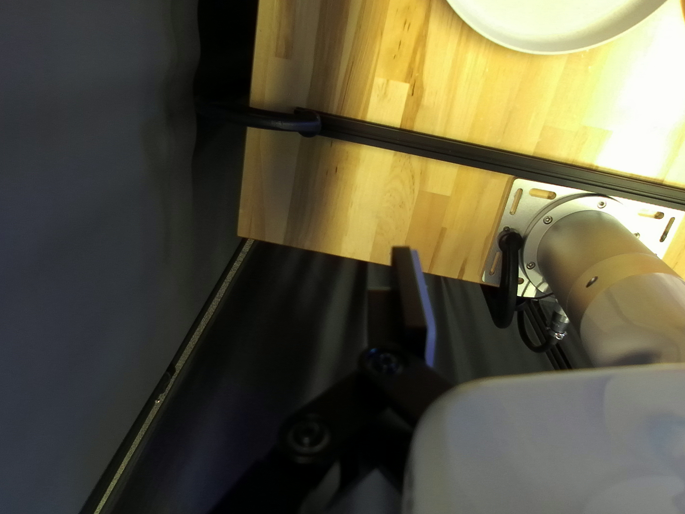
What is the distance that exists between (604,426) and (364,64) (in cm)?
47.4

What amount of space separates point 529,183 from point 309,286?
55.2 cm

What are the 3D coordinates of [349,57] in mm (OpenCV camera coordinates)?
(7, -191, 493)

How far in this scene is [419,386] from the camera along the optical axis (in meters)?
0.10

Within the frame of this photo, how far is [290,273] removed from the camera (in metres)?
1.02

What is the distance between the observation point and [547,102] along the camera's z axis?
498 millimetres

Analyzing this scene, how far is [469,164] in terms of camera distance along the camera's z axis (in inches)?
20.67

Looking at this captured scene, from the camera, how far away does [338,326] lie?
3.000 ft

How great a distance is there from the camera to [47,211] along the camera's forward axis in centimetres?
40.2

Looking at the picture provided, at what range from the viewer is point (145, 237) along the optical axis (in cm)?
59.1

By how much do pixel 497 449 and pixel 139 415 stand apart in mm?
714

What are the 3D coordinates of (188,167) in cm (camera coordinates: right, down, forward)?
(-20.2, -11.7, 67.4)

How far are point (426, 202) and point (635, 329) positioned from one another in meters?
0.25

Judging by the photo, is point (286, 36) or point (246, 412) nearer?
point (286, 36)

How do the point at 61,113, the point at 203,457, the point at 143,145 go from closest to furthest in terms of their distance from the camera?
the point at 61,113 → the point at 143,145 → the point at 203,457

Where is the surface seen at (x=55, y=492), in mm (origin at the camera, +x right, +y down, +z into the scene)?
(-288, 236, 509)

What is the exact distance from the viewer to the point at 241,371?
0.80 meters

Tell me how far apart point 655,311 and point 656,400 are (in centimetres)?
32.7

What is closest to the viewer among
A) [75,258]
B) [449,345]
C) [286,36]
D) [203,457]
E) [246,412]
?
[75,258]

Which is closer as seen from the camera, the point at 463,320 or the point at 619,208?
the point at 619,208

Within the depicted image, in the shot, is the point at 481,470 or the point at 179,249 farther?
the point at 179,249

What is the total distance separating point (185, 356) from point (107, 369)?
239 millimetres

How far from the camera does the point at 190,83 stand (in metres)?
0.62
